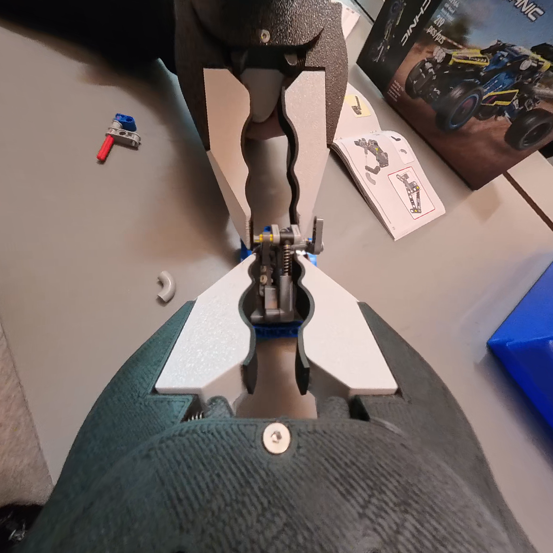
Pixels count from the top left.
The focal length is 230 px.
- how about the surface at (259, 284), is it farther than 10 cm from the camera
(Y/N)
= Y
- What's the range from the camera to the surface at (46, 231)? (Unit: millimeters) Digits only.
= 149
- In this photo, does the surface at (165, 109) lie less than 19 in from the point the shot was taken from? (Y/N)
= Y
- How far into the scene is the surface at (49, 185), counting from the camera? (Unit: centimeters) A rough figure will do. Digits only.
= 16
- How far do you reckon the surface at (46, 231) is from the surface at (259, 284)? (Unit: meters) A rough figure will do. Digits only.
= 0.14
